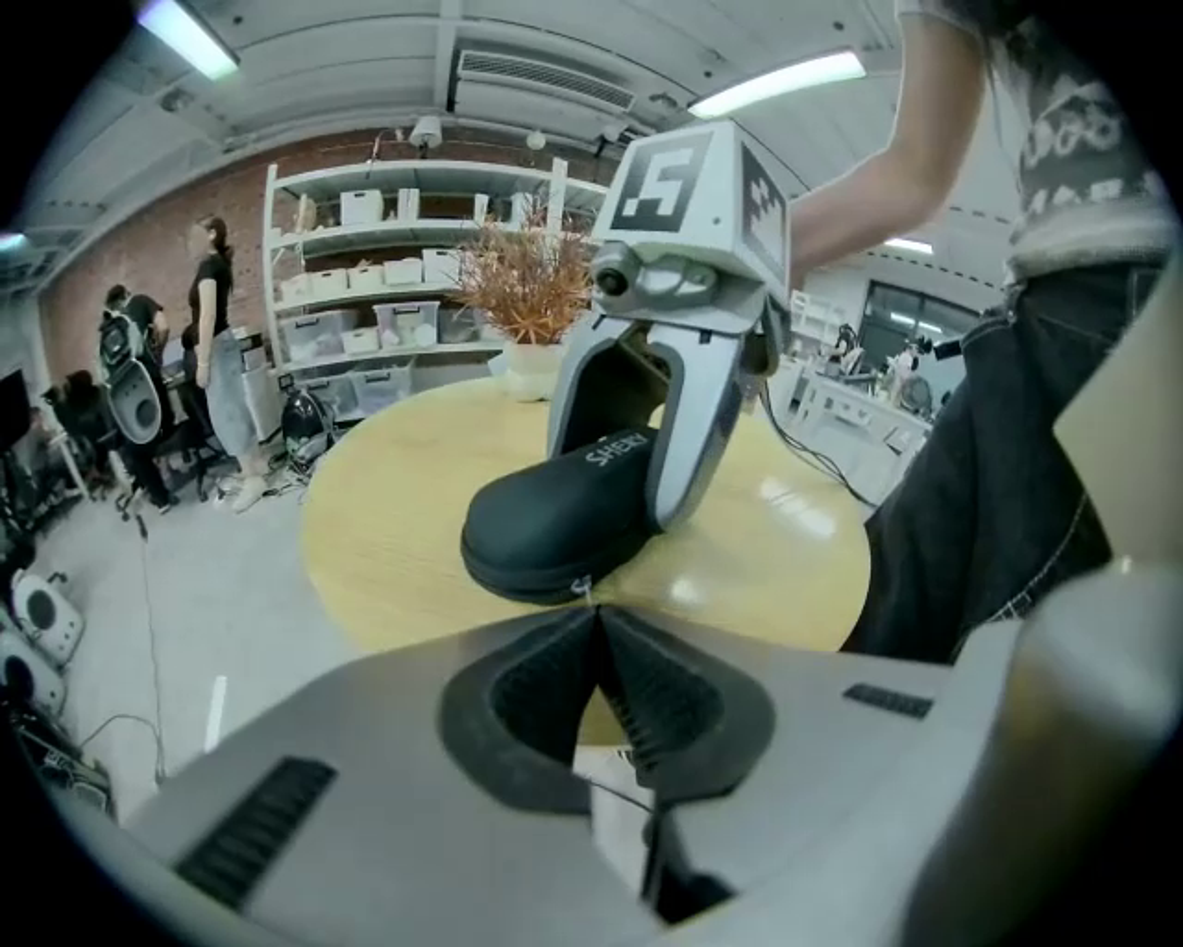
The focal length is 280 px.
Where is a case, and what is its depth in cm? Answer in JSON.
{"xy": [546, 526], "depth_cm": 11.1}
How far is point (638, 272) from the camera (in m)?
0.121
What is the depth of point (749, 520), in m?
0.186
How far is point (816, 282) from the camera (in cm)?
356.8
